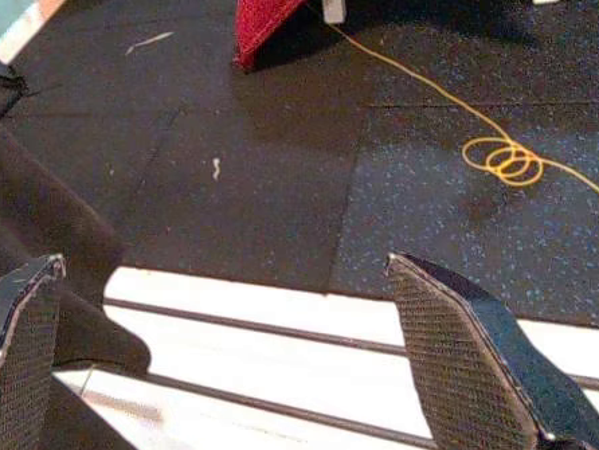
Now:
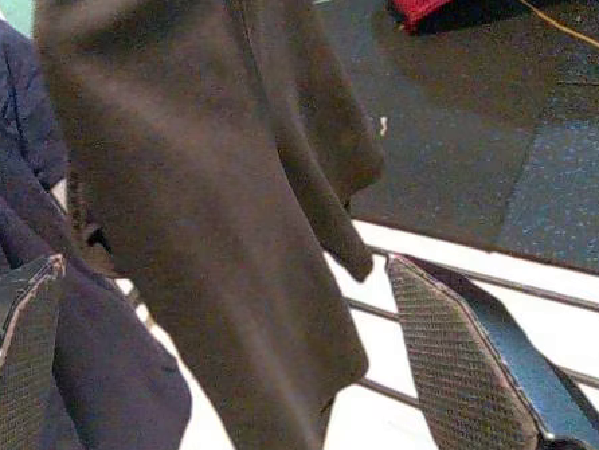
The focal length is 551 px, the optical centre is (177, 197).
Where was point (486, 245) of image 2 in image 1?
[321, 287]
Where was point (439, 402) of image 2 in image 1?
on the gripper
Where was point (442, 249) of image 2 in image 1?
[281, 297]
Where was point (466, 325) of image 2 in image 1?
on the gripper
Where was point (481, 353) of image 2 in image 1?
on the gripper
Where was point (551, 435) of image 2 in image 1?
on the gripper
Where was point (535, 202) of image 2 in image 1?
[361, 234]
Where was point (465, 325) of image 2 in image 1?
on the gripper
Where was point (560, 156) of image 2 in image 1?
[379, 183]
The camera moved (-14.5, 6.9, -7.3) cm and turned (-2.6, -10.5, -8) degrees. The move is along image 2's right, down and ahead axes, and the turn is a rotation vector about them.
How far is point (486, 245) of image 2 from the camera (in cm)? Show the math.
In image 1: (321, 287)
Lens distortion: small
Corrected for the turn = (321, 287) rotated by (2.6, 10.5, 8) degrees = (420, 294)
Disparity in x = 420 - 486 = -66 px
Pixels from centre = 420 - 177 = 243 px
Depth = (focal length × move right - pixels from centre × move ahead) / disparity = (551 × (-14.5) - 243 × (-7.3)) / (-66) = (-7989.5 - (-1773.9)) / (-66) = -6215.6 / (-66) = 94.2 cm
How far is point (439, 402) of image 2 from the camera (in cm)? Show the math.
In image 1: it moves with the camera, so can't triangulate
Estimated depth ≈ 9.2 cm
